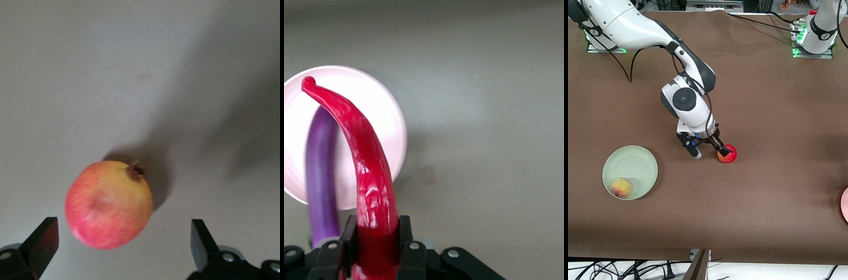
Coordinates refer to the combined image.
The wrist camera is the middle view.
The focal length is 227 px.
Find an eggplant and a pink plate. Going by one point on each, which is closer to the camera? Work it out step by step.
Eggplant: pixel (322, 175), depth ≈ 28.8 cm
Pink plate: pixel (287, 125), depth ≈ 32.4 cm
Comparison: 28.8 < 32.4
Answer: eggplant
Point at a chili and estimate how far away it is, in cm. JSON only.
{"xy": [371, 175], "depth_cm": 13.5}
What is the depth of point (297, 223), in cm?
34.6
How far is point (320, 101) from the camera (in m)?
0.15
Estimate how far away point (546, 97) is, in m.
0.32
